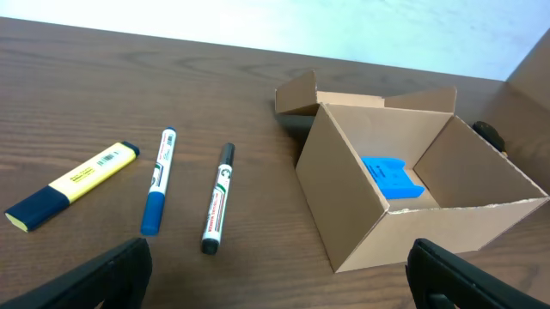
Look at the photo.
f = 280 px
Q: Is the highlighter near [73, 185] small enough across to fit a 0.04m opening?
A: Yes.
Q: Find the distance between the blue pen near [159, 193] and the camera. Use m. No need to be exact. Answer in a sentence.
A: The blue pen near [159, 193] sits 0.26m from the camera.
